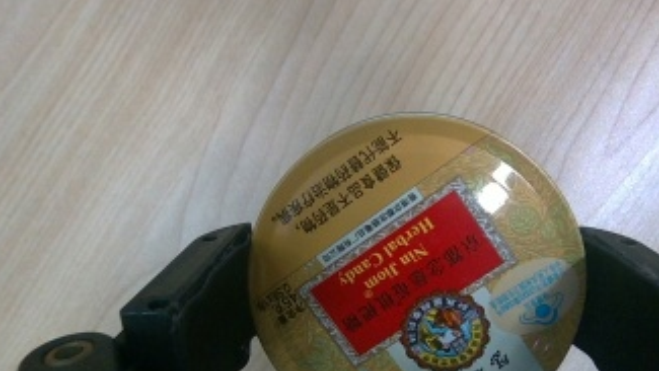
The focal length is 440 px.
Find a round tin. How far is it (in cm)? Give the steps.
Location: (416, 274)
Opposite edges: (250, 277), (584, 277)
Size in the image = 584 - 250 = 334 px
Physical size ≈ 6.8 cm
Depth = focal length × physical size / size in the image = 440 × 6.8 / 334 = 9.0 cm
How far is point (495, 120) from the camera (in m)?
0.16
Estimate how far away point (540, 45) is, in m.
0.16
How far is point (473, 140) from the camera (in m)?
0.08
